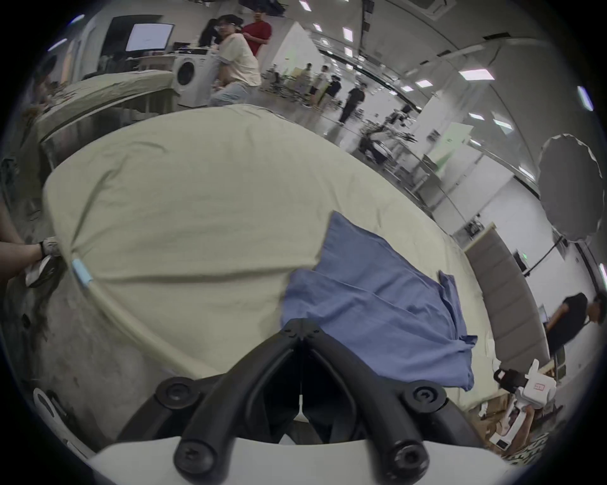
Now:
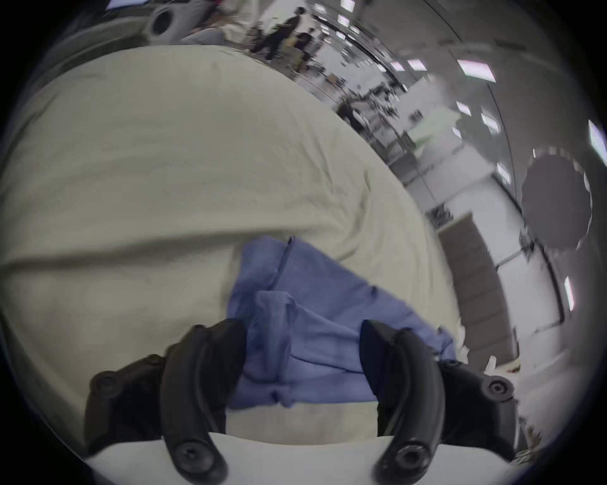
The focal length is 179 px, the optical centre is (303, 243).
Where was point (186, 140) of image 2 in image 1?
[248, 211]
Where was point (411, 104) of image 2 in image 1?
[426, 125]
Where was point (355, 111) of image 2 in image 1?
[375, 142]
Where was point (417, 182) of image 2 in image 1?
[444, 202]
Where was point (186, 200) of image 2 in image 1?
[257, 249]
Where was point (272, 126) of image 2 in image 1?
[300, 190]
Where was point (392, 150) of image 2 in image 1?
[416, 175]
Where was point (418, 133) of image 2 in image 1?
[437, 153]
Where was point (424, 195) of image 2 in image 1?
[452, 214]
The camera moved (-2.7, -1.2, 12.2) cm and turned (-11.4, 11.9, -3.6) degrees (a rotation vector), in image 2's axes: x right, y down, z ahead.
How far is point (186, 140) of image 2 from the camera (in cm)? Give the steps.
Match in image 1: (248, 211)
Lens distortion: too large to triangulate
Estimated depth ≈ 15.0 cm
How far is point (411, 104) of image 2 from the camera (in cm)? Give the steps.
Match in image 1: (426, 125)
Lens distortion: too large to triangulate
Estimated depth ≈ 385.9 cm
